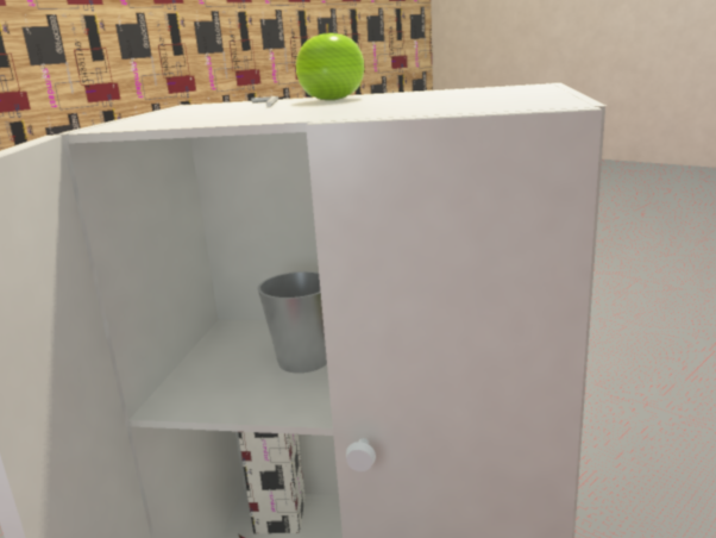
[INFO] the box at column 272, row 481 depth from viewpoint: 0.863 m.
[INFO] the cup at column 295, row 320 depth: 0.697 m.
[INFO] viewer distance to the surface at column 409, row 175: 0.507 m.
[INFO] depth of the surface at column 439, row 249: 0.523 m.
